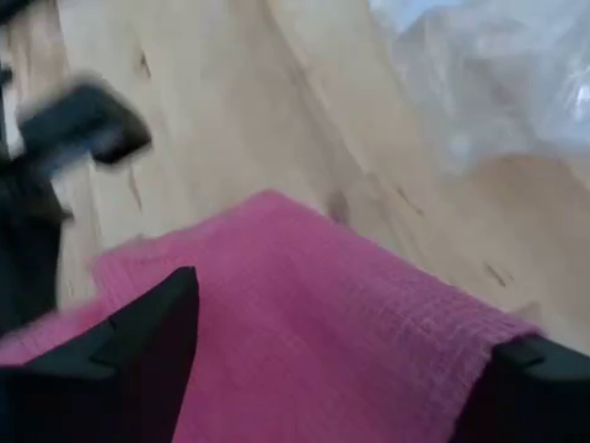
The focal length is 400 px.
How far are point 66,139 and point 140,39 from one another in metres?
0.298

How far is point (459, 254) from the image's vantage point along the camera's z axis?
245 millimetres

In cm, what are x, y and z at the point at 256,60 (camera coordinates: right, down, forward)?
(-3.4, -13.7, 33.6)

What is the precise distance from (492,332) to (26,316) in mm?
171

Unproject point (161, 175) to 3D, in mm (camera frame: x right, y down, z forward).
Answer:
(-114, -39, 329)

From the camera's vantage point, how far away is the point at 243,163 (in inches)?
12.16

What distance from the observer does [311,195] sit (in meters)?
0.284

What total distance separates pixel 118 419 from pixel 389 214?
0.228 metres

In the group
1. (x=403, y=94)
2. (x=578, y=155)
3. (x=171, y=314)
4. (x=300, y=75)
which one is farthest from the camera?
(x=300, y=75)

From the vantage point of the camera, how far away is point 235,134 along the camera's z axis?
12.58 inches

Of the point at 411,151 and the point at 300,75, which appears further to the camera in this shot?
the point at 300,75

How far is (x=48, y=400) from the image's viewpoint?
0.038 m

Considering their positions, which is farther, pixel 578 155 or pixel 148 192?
pixel 148 192

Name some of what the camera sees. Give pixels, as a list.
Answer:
- band (333,321)

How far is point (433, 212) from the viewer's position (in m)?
0.256

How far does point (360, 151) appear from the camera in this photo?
0.283m

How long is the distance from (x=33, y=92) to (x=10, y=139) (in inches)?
2.33

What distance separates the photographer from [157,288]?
0.085 m
